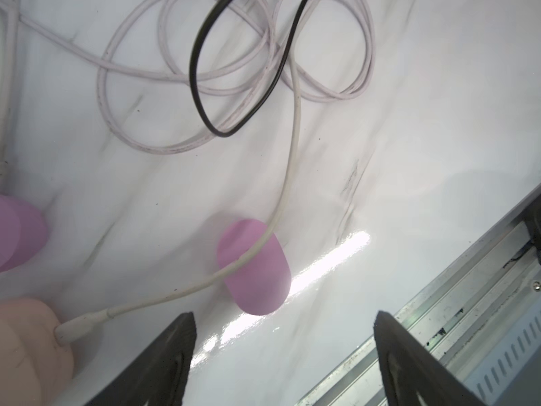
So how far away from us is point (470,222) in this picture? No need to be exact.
Around 21 cm.
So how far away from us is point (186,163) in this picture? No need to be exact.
Around 16 cm.
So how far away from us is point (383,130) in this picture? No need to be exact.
Around 20 cm.
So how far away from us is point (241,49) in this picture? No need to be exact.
Around 17 cm.
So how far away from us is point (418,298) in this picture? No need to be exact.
Around 20 cm.
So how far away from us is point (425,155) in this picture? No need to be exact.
Around 21 cm.
